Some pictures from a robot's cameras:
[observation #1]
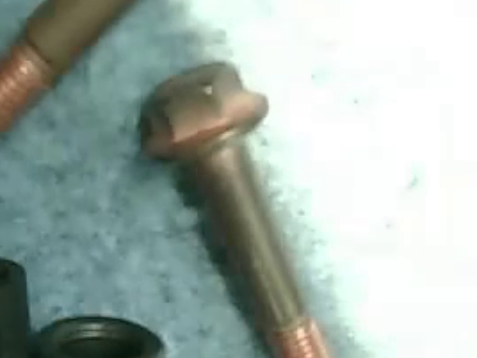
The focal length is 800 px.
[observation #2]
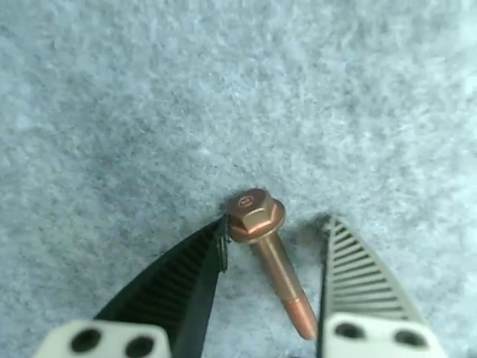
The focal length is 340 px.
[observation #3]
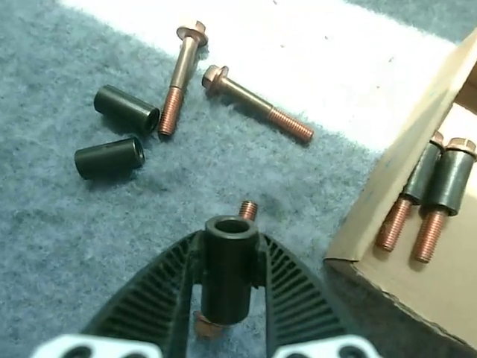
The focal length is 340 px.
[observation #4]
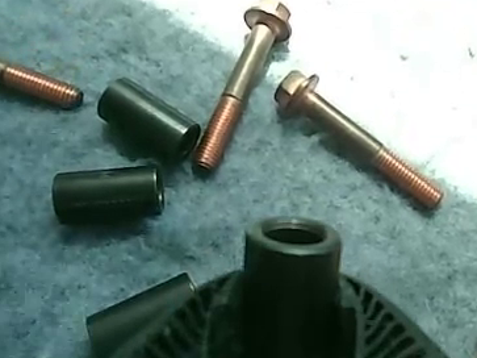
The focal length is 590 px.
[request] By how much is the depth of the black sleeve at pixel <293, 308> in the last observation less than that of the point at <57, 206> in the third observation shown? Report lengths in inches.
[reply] 3.0
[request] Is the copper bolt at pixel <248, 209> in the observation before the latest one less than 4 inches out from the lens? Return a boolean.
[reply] false
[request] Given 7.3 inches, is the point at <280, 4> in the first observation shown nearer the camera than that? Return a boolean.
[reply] true
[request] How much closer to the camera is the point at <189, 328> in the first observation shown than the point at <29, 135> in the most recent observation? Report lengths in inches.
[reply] 3.3
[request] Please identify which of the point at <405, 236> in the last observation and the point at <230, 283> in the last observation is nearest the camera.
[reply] point at <230, 283> in the last observation
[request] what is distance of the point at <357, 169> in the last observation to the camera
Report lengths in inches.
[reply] 8.9
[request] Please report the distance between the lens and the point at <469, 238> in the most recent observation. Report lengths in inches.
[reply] 8.4
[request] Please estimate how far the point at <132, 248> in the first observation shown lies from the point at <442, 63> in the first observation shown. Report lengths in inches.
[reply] 2.3
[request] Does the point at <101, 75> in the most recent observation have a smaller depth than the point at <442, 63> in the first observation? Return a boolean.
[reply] false
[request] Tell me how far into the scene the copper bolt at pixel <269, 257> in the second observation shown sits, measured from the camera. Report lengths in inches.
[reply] 4.5
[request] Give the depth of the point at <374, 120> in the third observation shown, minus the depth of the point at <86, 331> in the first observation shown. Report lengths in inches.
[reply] 3.8
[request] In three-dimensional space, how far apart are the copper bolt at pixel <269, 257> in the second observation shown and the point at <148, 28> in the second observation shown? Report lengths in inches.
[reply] 3.2
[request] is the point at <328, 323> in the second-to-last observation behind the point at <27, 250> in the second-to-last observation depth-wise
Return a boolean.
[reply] false
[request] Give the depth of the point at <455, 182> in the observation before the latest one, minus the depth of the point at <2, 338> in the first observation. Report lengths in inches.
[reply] 2.2
